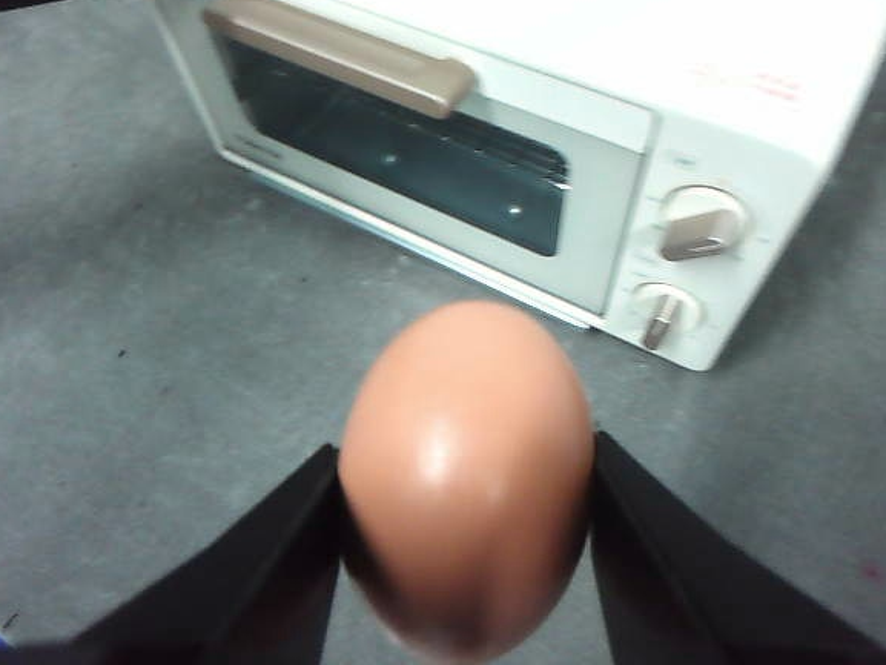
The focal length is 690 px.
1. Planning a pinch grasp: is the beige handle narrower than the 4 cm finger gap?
yes
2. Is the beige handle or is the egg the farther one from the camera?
beige handle
